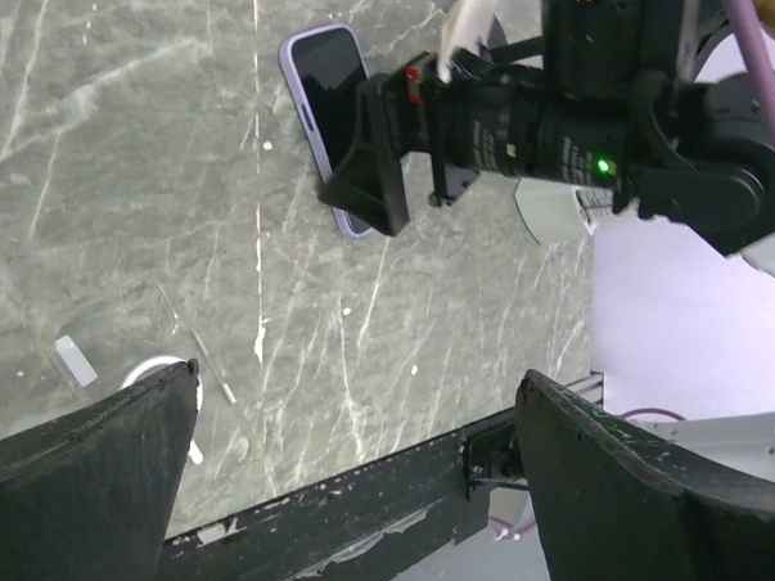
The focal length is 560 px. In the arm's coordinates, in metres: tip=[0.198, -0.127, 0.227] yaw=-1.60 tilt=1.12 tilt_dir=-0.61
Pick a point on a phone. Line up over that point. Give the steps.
Phone: pixel (321, 62)
Where the gripper would land: (61, 331)
Error right in the image ~ 0.171 m
Error up in the image ~ 0.190 m
Image right, in the arm's axes = (cos(yaw), sin(yaw)) = (cos(-1.60), sin(-1.60)) = (-0.029, -1.000)
Image up, in the arm's axes = (-sin(yaw), cos(yaw)) = (1.000, -0.029)
Move = error right * image right + error up * image up = 0.171 * (-0.029, -1.000) + 0.190 * (1.000, -0.029) = (0.185, -0.177) m
Goal = tip + move = (0.198, -0.127) + (0.185, -0.177) = (0.383, -0.304) m
Length of the move = sqrt(0.185**2 + (-0.177)**2) = 0.256 m
Lined up to begin with (within 0.02 m)? 0.256 >= 0.02, so no
